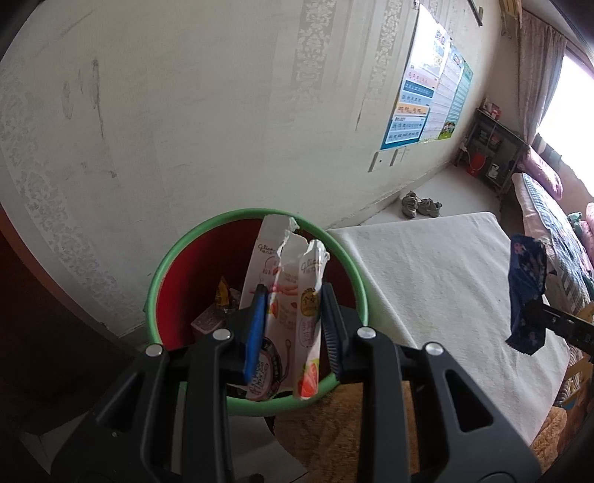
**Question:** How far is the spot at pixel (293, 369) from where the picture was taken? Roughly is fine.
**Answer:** 4 inches

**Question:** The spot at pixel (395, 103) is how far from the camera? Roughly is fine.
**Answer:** 24 inches

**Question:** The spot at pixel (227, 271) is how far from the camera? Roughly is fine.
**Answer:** 14 inches

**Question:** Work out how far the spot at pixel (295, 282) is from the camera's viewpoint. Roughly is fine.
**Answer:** 4 inches

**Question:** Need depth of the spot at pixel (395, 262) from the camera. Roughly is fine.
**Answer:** 12 inches

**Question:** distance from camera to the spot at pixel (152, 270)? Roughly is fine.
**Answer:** 17 inches

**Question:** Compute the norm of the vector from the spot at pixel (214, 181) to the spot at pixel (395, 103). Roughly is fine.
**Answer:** 25 inches

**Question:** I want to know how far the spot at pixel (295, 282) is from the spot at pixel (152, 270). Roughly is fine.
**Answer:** 18 inches

